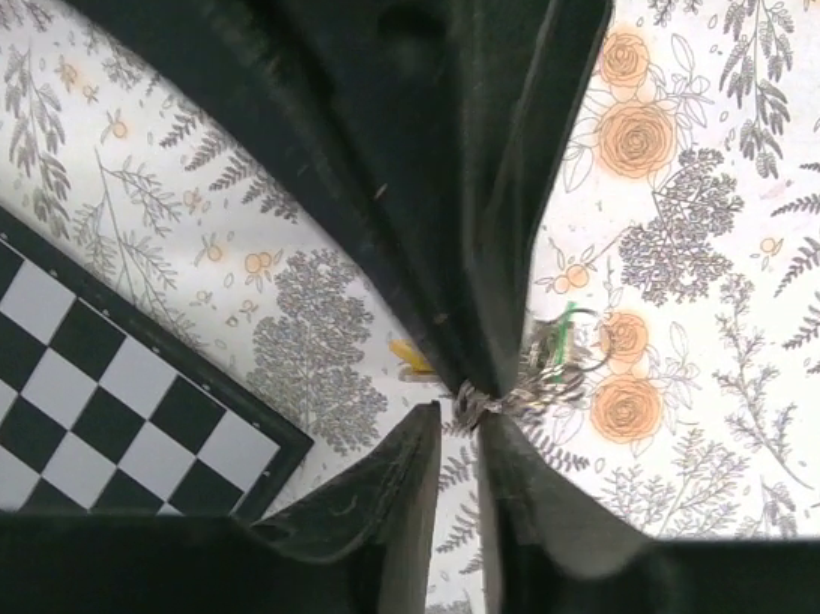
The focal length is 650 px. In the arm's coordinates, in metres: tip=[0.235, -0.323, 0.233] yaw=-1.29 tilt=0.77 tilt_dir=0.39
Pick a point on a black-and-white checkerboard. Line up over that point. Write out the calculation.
Black-and-white checkerboard: at (6, 406)
Where the gripper would land: (501, 336)
Error right in the image: about -0.291 m
Error up in the image: about -0.042 m
Image right, in the arm's axes = (cos(yaw), sin(yaw)) = (cos(-1.29), sin(-1.29)) = (0.277, -0.961)
Image up, in the arm's axes = (-sin(yaw), cos(yaw)) = (0.961, 0.277)
Move = error right * image right + error up * image up = -0.291 * (0.277, -0.961) + (-0.042) * (0.961, 0.277) = (-0.121, 0.268) m
New position = tip + move = (0.235, -0.323) + (-0.121, 0.268) = (0.114, -0.055) m
Length of the move = sqrt((-0.121)^2 + 0.268^2) = 0.294 m
Lined up before the move (within 0.02 m)? 0.294 >= 0.02, so no
